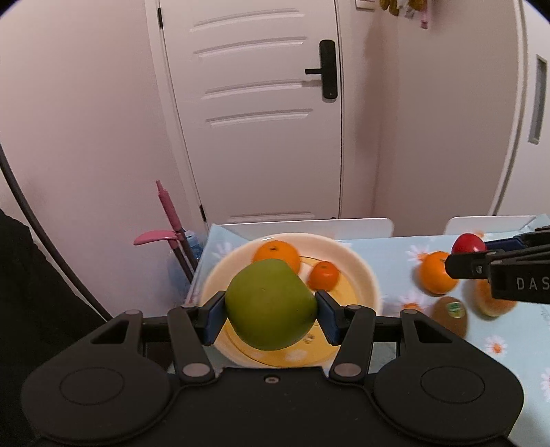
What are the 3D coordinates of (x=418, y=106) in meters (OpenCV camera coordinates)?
(0.485, -0.434, 0.665)

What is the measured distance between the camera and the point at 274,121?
1097 mm

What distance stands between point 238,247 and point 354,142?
1017 mm

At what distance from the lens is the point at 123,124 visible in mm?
766

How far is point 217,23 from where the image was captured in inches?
31.54

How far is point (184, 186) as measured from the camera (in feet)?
4.316

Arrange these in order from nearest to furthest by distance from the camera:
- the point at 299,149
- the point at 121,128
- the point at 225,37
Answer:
the point at 121,128
the point at 225,37
the point at 299,149

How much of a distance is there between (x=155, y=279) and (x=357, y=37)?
136.7 centimetres

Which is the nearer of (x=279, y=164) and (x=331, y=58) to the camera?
(x=331, y=58)

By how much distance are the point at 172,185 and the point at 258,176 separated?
43.8 cm

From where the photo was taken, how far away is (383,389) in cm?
5.0

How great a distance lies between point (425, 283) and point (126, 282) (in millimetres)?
896

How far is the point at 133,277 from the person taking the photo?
859 millimetres

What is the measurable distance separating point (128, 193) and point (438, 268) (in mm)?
956

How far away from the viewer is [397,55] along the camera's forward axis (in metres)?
0.701

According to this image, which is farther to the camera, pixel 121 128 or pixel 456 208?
pixel 121 128

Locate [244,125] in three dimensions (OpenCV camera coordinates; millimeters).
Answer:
(-128, -522, 1113)

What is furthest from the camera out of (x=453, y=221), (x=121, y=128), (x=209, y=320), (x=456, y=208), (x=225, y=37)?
(x=225, y=37)

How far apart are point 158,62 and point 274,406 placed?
1302 millimetres

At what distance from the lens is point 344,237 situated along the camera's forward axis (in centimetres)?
38.0

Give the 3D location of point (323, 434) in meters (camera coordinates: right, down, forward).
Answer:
(0.010, 0.040, 0.040)

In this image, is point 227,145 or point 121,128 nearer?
point 121,128

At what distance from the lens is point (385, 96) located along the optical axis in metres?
0.942
